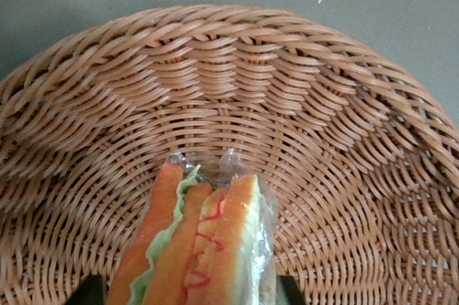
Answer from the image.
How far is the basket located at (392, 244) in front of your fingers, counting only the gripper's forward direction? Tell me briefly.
Something like 5.0 centimetres.
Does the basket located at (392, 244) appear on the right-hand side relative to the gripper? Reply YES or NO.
YES
